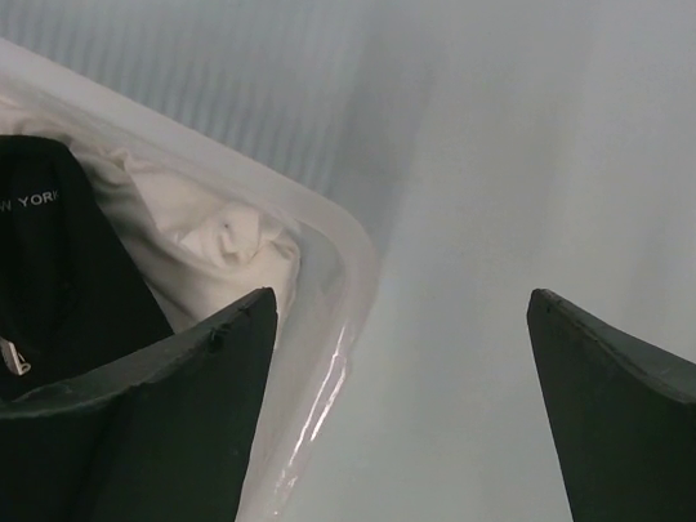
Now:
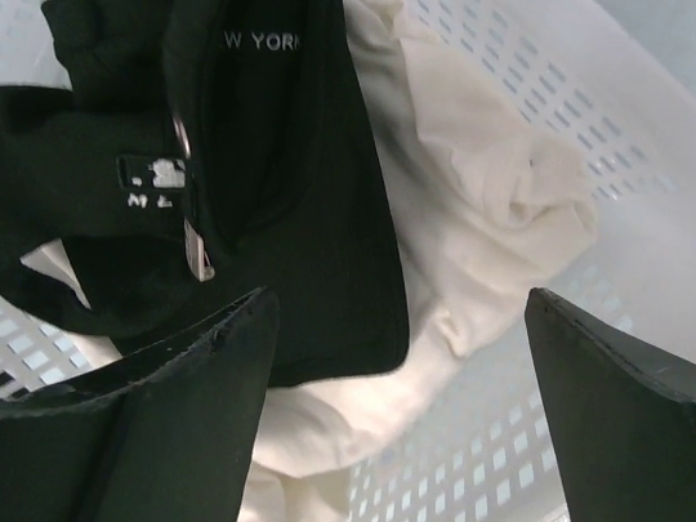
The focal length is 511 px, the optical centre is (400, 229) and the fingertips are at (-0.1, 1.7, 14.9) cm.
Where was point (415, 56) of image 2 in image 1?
[143, 183]
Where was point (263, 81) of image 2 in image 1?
[36, 226]
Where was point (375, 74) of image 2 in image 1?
[123, 200]
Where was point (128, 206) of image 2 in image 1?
out of view
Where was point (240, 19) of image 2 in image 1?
[6, 191]
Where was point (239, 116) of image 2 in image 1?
[23, 255]
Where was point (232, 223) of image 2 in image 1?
[38, 329]
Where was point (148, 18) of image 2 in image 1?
out of view
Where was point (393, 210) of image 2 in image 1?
[156, 284]
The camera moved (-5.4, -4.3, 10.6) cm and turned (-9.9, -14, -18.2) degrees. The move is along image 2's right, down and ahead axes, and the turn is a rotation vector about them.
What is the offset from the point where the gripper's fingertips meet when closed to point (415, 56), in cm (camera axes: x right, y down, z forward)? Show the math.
Match in image 1: (143, 183)
Lens distortion: small
With the camera's turn undone = (143, 183) rotated by (9.9, 14, 18.2) degrees = (315, 44)
Disparity in x = 315 - 415 = -100 px
Pixels from centre = 315 - 400 = -85 px
Depth = (focal length * move right - pixels from centre * move ahead) / disparity = (511 * (-5.4) - (-85) * 10.6) / (-100) = (-2759.4 - (-901)) / (-100) = -1858.4 / (-100) = 18.6 cm
Right of the camera = (x - centre x) * depth / focal length = (415 - 400) * 18.6 / 511 = 0.5 cm
Down from the camera = (y - centre y) * depth / focal length = (56 - 229) * 18.6 / 511 = -6.3 cm
Offset = (right, down, depth) - fingertips = (0.5, -6.3, 18.6) - (-0.1, 1.7, 14.9) = (0.6, -8.0, 3.7) cm
Between the fingers? no
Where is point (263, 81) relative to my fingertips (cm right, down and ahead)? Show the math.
Match in image 1: (36, 226)
Lens distortion: too large to triangulate
Estimated depth ≈ 17.7 cm
Right of the camera = (x - centre x) * depth / focal length = (263 - 400) * 17.7 / 511 = -4.7 cm
Down from the camera = (y - centre y) * depth / focal length = (81 - 229) * 17.7 / 511 = -5.1 cm
Offset = (right, down, depth) - fingertips = (-4.7, -5.1, 17.7) - (-0.1, 1.7, 14.9) = (-4.6, -6.8, 2.8) cm
Between the fingers? no
